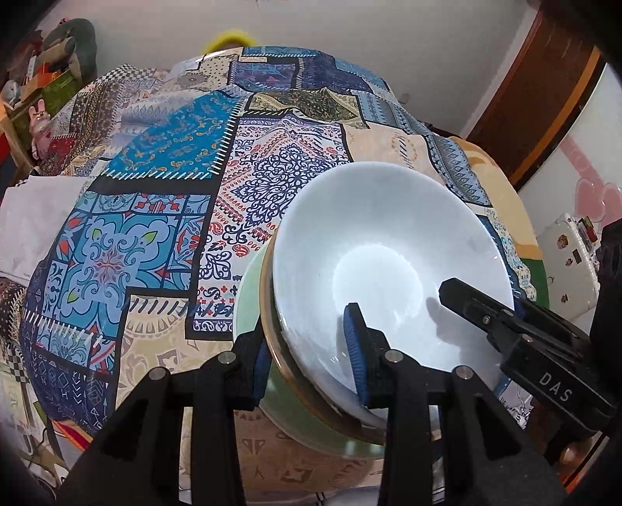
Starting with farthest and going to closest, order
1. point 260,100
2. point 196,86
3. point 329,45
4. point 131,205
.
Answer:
point 329,45 > point 196,86 > point 260,100 > point 131,205

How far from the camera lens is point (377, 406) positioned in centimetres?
6.3

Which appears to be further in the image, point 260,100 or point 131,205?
point 260,100

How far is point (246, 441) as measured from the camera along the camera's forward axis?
0.12m

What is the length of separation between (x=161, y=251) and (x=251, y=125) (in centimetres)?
23.3

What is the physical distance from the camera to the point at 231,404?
0.198 feet

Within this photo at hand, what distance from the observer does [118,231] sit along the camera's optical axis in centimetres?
18.6

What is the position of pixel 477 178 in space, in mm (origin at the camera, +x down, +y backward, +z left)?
(-134, -345, -304)

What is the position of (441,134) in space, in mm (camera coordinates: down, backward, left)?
(-1138, -1871, -1259)

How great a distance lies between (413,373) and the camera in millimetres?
64

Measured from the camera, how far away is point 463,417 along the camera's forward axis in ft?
0.15

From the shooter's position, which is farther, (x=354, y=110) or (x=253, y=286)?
(x=354, y=110)

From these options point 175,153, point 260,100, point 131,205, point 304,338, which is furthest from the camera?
point 260,100

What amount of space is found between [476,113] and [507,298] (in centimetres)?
245.0

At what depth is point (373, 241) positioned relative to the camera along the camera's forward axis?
15.7cm

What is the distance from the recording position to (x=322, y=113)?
40.9 cm

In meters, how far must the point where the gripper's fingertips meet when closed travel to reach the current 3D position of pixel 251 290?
0.04

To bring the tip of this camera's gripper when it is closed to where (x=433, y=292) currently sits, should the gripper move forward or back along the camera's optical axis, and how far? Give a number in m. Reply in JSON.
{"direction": "forward", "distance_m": 0.019}

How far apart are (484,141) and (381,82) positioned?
1670mm

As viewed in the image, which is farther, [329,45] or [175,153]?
[329,45]

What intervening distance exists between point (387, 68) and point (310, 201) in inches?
69.65

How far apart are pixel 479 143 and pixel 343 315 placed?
2382 millimetres

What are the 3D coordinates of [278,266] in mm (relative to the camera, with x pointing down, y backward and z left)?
(6, -91, 13)

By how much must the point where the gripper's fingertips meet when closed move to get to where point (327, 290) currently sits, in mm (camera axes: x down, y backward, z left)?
(-13, -2, -9)

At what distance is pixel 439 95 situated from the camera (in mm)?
1466

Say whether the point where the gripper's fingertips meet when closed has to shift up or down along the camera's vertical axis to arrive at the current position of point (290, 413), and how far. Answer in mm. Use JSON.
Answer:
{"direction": "down", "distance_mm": 56}

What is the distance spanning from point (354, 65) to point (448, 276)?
0.81 m
